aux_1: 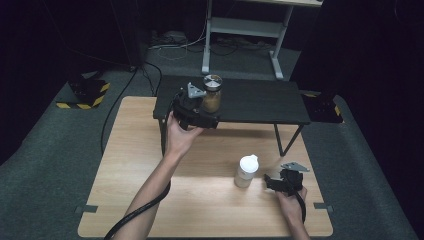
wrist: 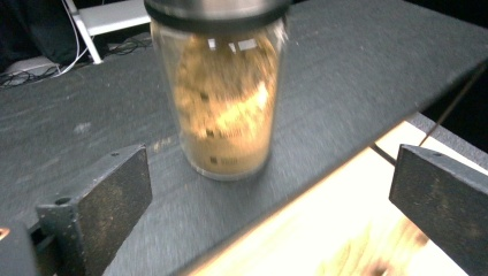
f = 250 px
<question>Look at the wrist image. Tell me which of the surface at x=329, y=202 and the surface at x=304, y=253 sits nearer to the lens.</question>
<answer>surface at x=304, y=253</answer>
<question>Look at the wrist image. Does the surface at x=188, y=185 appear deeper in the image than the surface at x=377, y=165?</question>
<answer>No</answer>
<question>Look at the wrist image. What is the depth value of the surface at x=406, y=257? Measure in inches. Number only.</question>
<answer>11.9</answer>
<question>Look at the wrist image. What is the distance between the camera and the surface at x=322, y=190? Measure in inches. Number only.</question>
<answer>14.3</answer>
